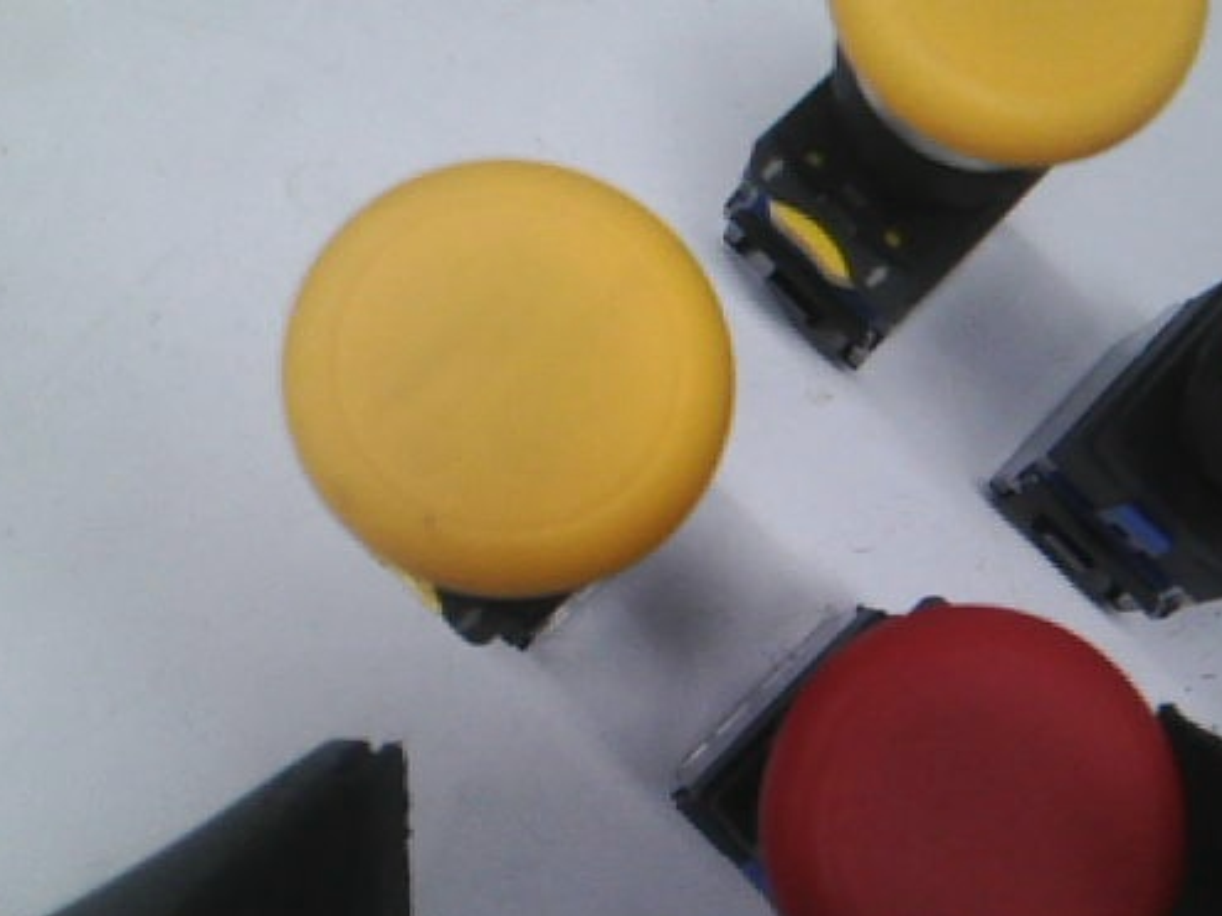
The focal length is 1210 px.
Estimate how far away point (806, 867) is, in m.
0.102
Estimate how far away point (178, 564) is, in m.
0.168
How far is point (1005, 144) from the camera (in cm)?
11.5
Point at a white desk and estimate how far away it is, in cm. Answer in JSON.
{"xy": [137, 297], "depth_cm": 17.1}
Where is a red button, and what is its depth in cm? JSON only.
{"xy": [973, 828], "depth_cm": 10.4}
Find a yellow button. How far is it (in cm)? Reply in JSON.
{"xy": [509, 376], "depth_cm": 10.2}
